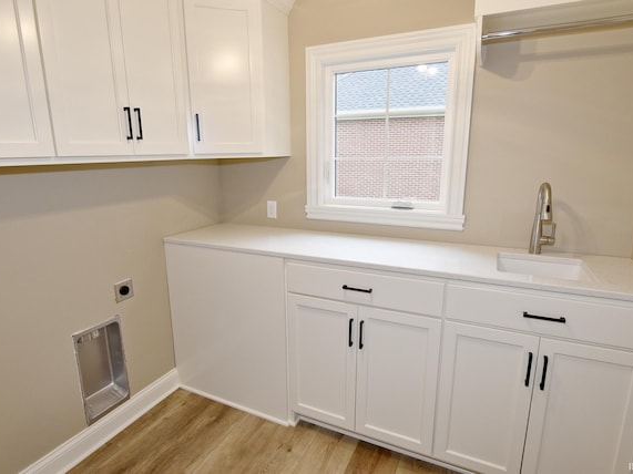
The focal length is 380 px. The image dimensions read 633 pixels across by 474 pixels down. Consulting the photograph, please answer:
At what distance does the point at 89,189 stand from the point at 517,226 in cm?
210

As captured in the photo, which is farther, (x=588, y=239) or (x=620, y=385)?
(x=588, y=239)

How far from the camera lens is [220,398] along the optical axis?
7.39 feet

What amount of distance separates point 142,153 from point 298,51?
111cm

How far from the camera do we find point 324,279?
1.79m

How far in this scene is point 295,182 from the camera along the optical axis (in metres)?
2.36

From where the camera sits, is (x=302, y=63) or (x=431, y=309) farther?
(x=302, y=63)

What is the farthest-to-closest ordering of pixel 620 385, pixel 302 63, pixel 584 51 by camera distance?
pixel 302 63, pixel 584 51, pixel 620 385

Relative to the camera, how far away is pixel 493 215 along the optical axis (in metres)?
1.94

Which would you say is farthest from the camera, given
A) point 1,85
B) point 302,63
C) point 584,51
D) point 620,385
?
point 302,63

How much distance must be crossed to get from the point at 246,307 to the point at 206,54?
1.30m

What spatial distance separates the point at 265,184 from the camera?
244 centimetres

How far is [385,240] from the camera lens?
82.4 inches

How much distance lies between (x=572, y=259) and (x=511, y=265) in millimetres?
244

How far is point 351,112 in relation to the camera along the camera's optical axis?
86.7 inches

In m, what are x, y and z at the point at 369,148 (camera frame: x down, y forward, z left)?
(-0.51, 2.21, -0.31)

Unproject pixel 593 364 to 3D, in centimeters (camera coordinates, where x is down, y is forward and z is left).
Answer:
(47, 142, -101)

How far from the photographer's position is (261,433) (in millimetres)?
2008

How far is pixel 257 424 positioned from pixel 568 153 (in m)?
2.07

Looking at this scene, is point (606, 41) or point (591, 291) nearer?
point (591, 291)

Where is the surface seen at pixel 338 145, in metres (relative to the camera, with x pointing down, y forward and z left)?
(-0.55, 2.29, -0.13)

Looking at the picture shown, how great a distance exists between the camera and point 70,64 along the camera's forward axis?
1.35 m

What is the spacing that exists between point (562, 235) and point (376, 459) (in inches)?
55.2
